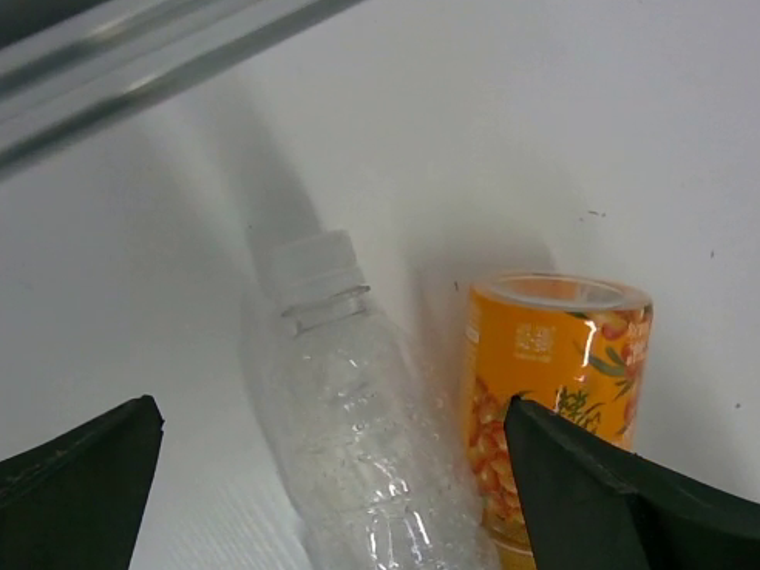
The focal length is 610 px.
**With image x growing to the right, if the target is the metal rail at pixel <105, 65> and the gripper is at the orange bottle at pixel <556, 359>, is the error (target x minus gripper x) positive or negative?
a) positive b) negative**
b

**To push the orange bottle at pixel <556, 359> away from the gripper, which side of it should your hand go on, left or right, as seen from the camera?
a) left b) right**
a

